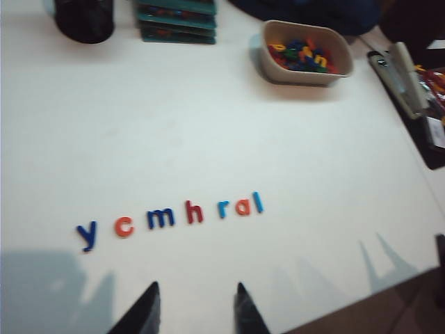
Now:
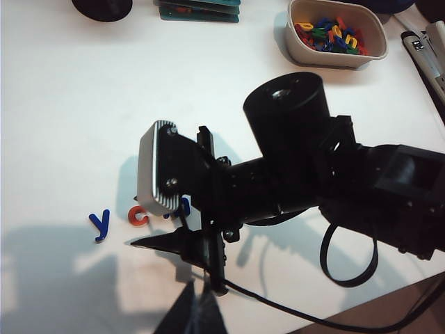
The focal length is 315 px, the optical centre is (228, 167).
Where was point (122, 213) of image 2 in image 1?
[109, 224]
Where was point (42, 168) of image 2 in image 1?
[29, 183]
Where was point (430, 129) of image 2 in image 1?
[396, 140]
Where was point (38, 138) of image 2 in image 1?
[25, 154]
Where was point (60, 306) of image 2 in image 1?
[49, 316]
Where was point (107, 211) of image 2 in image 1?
[94, 222]
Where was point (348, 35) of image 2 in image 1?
[318, 55]
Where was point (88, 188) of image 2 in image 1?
[75, 202]
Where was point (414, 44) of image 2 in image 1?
[378, 62]
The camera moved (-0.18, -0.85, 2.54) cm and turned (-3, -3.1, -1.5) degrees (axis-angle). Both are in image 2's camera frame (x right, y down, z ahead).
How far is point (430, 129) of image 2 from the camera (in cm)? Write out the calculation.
Same point in image 1: (396, 140)
Lens distortion: small
Corrected for the turn = (396, 140) rotated by (3, 3.1, 1.5) degrees = (421, 127)
Parallax in x = 421 - 430 = -9 px, too small to triangulate
Depth by eye ~ 58.4 cm
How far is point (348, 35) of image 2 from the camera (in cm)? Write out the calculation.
Same point in image 1: (318, 55)
Lens distortion: small
Corrected for the turn = (318, 55) rotated by (3, 3.1, 1.5) degrees = (342, 37)
Parallax in x = 342 - 348 = -6 px, too small to triangulate
Depth by eye ~ 57.1 cm
